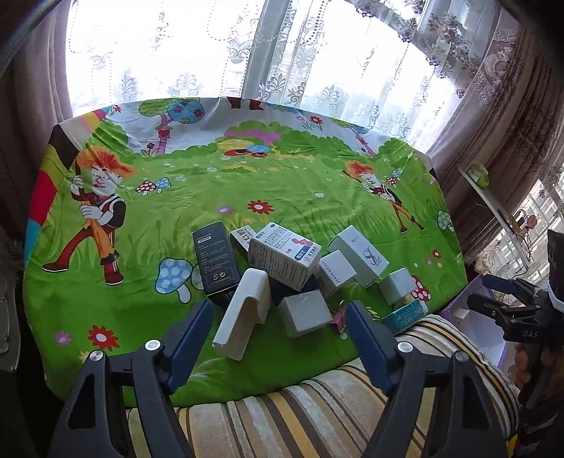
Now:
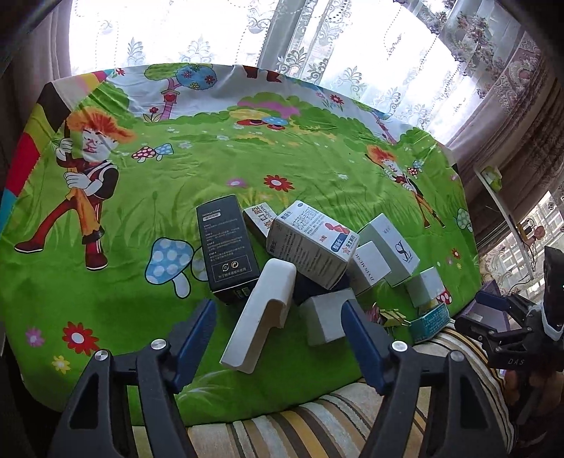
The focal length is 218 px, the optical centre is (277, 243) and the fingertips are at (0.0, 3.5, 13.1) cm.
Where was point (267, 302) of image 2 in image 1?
[243, 300]
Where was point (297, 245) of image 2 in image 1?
[270, 257]
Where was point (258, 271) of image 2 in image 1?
[239, 278]
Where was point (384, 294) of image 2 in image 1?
[356, 295]
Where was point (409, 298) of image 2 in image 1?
[383, 297]
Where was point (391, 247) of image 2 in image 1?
[358, 253]
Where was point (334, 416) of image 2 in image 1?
[316, 403]
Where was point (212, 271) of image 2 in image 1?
[205, 280]
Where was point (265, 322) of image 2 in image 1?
[247, 317]
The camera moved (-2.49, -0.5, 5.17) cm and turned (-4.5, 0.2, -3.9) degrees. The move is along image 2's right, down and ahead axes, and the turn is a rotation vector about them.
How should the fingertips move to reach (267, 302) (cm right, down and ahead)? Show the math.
In image 1: (243, 300)
Lens distortion: small
Corrected for the turn = (243, 300) rotated by (4.5, -0.2, 3.9) degrees = (240, 280)
Disparity in x = 240 − 267 = -27 px
Pixels from centre = 240 − 277 = -37 px
Depth = (focal length × move right − pixels from centre × move ahead) ÷ disparity = (218 × (-2.49) − (-37) × 5.17) ÷ (-27) = (-542.82 − (-191.29)) ÷ (-27) = -351.53 ÷ (-27) = 13.0 cm
Right of the camera = (x − centre x) × depth ÷ focal length = (267 − 277) × 13.0 ÷ 218 = -0.6 cm
Down from the camera = (y − centre y) × depth ÷ focal length = (302 − 243) × 13.0 ÷ 218 = 3.5 cm
From the fingertips = (right, down, depth) − fingertips = (-0.6, 3.5, 13.0) − (0.0, 3.5, 13.1) = (-0.6, 0.0, -0.1) cm
Would closing now pinch that exact spot? yes
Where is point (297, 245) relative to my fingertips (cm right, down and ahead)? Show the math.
In image 1: (270, 257)
Lens distortion: small
Corrected for the turn = (270, 257) rotated by (4.5, -0.2, 3.9) degrees = (269, 239)
Disparity in x = 269 − 297 = -28 px
Pixels from centre = 269 − 277 = -8 px
Depth = (focal length × move right − pixels from centre × move ahead) ÷ disparity = (218 × (-2.49) − (-8) × 5.17) ÷ (-28) = (-542.82 − (-41.36)) ÷ (-28) = -501.46 ÷ (-28) = 17.9 cm
Right of the camera = (x − centre x) × depth ÷ focal length = (297 − 277) × 17.9 ÷ 218 = 1.6 cm
Down from the camera = (y − centre y) × depth ÷ focal length = (245 − 243) × 17.9 ÷ 218 = 0.2 cm
From the fingertips = (right, down, depth) − fingertips = (1.6, 0.2, 17.9) − (0.0, 3.5, 13.1) = (1.6, -3.3, 4.8) cm
Would closing now pinch that exact spot? no
